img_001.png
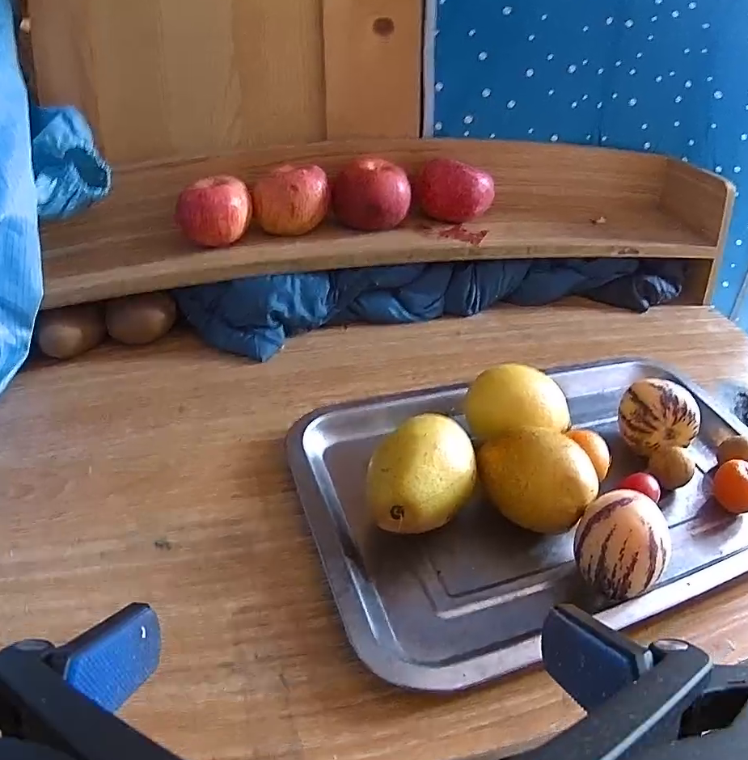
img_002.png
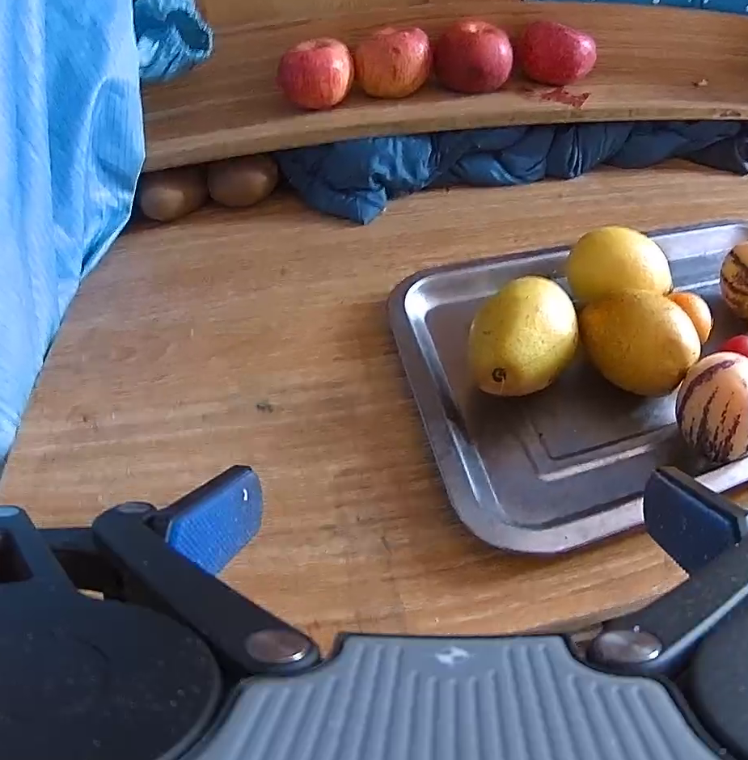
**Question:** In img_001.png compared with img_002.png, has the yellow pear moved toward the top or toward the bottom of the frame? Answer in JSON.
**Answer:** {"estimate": "toward the bottom"}

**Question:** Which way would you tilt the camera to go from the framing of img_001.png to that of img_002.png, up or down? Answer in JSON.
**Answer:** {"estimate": "down"}

